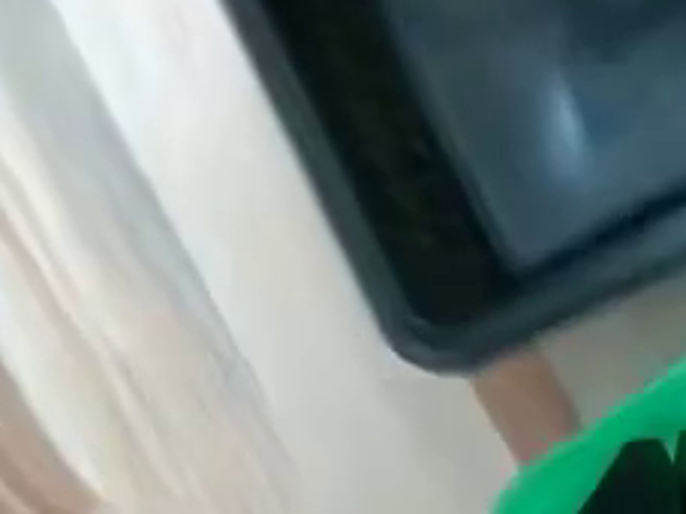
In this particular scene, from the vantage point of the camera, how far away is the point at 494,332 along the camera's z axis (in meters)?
0.114

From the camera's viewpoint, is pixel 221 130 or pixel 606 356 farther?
pixel 221 130

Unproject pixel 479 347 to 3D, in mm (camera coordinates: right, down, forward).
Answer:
(16, 11, 114)

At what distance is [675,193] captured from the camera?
18.1 cm

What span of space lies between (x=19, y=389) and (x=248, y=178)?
7.5 cm

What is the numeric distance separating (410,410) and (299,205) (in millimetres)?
57

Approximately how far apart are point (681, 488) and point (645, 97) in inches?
4.65

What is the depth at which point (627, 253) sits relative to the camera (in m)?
0.115

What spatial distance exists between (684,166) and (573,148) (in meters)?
0.022

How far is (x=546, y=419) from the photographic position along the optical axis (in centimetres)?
21.9

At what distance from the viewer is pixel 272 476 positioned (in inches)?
9.24

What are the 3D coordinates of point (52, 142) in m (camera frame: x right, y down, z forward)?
(-0.070, -0.028, 0.264)

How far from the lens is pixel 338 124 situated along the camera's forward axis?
0.133 metres

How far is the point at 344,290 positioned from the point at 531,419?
0.178 feet

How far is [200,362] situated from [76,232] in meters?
0.046

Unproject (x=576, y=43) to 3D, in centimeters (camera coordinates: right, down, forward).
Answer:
(4.7, -4.3, 19.3)

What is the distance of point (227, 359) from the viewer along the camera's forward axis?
0.242 metres

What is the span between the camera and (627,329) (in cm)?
21.6

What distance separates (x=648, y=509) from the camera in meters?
0.080
